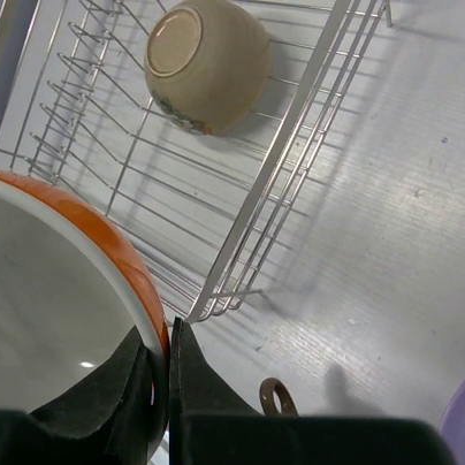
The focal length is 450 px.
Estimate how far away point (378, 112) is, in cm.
34.9
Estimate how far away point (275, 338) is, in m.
0.39
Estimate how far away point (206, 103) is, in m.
0.37
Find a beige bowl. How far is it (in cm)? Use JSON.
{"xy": [207, 54], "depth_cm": 35.1}
